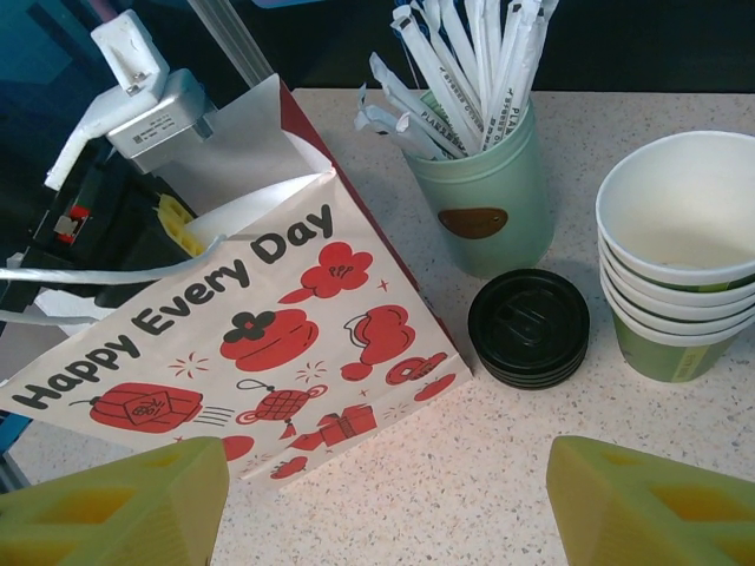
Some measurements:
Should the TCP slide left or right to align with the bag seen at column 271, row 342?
left

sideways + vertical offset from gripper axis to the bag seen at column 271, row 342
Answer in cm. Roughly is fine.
7 left and 8 down

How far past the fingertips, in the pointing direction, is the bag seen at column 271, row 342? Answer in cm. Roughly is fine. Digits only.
16

